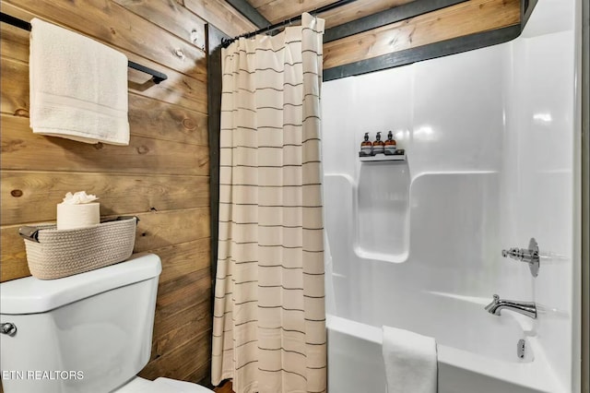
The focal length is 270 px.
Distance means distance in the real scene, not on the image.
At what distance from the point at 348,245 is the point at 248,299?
941 mm

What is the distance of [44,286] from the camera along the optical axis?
2.52 feet

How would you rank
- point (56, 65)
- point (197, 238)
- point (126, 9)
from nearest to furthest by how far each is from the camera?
point (56, 65) < point (126, 9) < point (197, 238)

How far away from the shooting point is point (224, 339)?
1.51 meters

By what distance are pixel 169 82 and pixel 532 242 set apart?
76.2 inches

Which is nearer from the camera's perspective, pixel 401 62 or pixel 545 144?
pixel 545 144

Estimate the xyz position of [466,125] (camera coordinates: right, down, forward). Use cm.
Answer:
(109, -45, 169)

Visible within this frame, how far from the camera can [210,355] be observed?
1549 mm

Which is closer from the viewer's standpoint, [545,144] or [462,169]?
[545,144]

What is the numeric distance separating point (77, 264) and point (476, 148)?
2.07 metres

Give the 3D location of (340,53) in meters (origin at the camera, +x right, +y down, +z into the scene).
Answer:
(0.35, -1.10, 2.05)

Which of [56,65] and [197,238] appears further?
[197,238]

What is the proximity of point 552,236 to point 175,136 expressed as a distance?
1688mm

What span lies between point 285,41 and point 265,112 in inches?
14.3

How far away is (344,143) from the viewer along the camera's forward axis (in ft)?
6.89

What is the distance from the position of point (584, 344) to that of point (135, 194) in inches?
64.7

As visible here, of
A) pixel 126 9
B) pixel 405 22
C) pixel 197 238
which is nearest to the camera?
pixel 126 9

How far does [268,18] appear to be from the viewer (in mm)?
1952

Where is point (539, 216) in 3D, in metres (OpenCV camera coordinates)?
(1.12, 0.09, 1.22)

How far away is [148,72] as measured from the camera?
1.12m

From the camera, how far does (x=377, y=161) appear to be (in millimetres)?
1968

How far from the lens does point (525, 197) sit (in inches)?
58.1

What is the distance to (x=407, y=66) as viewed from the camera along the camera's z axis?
72.3 inches
